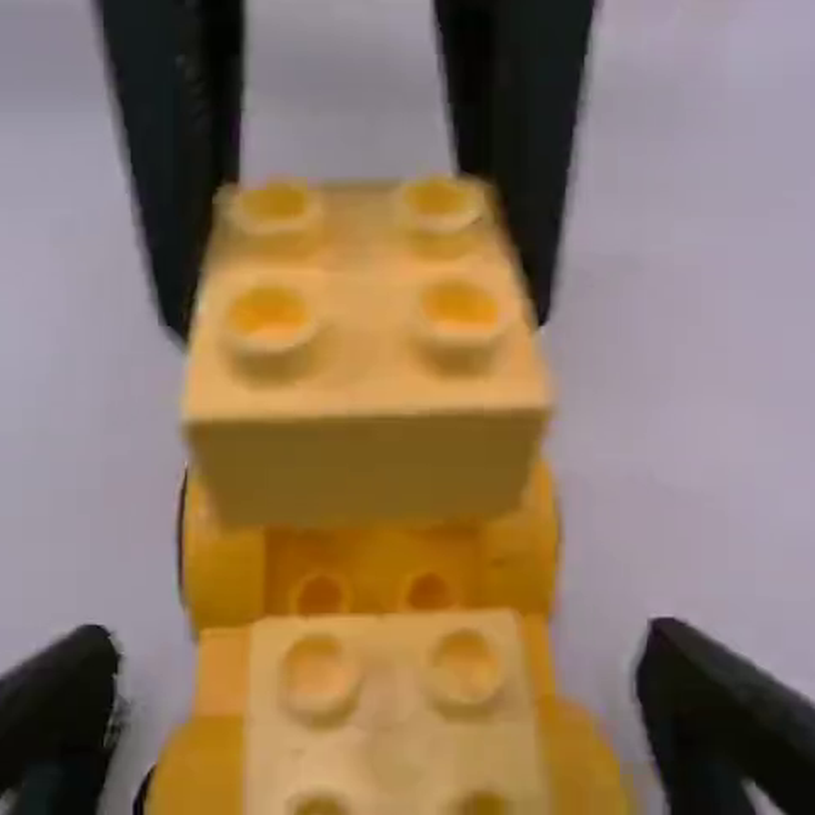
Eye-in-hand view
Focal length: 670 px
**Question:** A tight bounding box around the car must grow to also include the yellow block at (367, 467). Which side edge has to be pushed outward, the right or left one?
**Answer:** right

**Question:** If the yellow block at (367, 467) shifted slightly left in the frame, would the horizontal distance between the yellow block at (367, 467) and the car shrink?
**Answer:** yes

